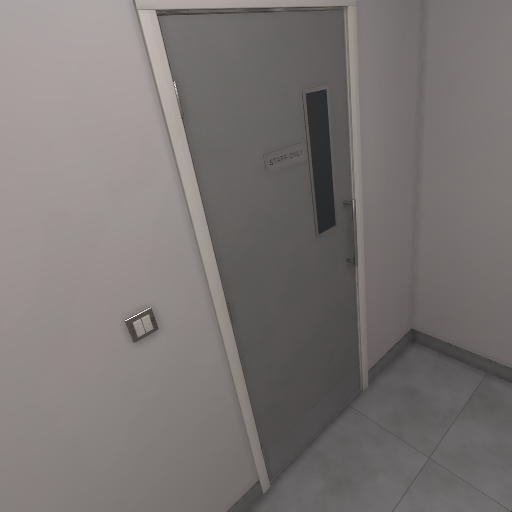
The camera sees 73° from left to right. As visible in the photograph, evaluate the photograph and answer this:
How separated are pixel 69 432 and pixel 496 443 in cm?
194.6

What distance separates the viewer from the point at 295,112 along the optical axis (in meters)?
1.27

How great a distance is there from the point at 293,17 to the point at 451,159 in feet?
3.73

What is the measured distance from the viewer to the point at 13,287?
82.7 cm

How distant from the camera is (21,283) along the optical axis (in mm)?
836

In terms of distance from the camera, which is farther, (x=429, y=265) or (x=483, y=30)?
(x=429, y=265)

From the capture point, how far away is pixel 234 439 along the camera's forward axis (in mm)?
1487

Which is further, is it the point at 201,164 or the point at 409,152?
the point at 409,152

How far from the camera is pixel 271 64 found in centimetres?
115.6

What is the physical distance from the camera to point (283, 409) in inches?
65.90

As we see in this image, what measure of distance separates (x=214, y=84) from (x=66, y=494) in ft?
4.30

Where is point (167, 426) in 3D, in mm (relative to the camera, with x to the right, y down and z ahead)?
(-315, 606, 1232)

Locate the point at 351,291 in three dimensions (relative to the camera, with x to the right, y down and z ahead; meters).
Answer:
(0.502, 0.186, 1.819)

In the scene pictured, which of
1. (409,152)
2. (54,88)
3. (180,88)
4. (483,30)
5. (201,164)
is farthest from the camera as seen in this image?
(409,152)

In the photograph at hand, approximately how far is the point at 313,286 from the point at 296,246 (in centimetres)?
24.8

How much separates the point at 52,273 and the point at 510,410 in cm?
229.3

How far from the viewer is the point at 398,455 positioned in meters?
1.77

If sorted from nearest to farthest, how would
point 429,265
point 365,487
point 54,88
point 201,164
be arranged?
point 54,88, point 201,164, point 365,487, point 429,265

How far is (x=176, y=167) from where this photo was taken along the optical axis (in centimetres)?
102.2

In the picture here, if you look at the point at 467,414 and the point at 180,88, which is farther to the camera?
the point at 467,414

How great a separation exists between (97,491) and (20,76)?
1.20m

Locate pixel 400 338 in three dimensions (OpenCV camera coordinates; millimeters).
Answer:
(987, 564, 2367)

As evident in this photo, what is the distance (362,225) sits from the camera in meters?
1.71
